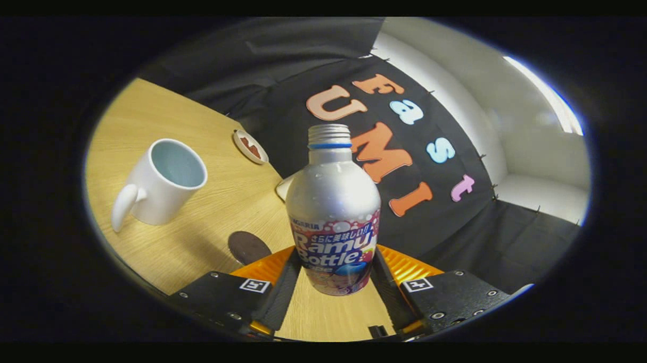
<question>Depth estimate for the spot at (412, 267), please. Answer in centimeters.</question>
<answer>around 8.9cm</answer>
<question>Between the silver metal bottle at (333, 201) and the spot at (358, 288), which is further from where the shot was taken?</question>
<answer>the spot at (358, 288)</answer>
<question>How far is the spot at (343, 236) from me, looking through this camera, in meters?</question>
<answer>around 0.098m</answer>
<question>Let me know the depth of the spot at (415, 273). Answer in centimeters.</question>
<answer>around 8.1cm</answer>
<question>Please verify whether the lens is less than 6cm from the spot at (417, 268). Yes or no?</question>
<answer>no</answer>
